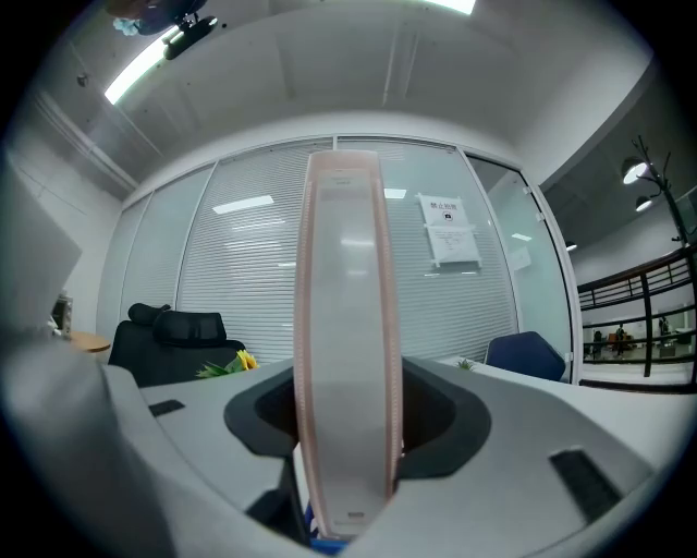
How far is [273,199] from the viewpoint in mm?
926

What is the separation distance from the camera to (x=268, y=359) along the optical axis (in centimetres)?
70.3

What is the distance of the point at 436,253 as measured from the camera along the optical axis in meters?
0.83

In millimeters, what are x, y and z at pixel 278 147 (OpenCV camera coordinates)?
(-602, -1066, 1074)

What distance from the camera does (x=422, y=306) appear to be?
772mm

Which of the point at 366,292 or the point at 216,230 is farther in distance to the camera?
the point at 216,230

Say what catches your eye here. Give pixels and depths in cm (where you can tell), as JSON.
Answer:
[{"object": "blue file holder", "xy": [321, 541]}, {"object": "folder", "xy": [346, 326], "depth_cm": 7.7}]

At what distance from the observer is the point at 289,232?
86.6 centimetres

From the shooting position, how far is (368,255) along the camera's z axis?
0.284 feet

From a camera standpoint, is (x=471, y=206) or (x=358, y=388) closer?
(x=358, y=388)

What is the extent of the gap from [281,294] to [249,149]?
1293mm

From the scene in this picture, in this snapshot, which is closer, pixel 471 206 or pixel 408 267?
pixel 408 267

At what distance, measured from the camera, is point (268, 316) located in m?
0.76

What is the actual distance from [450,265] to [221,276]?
1294 millimetres

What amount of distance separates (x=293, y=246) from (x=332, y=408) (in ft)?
2.85

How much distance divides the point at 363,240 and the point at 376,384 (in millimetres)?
74

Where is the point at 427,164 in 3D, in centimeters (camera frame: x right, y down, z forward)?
(57.1, -85.6, 102.8)

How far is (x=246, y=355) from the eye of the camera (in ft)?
1.03
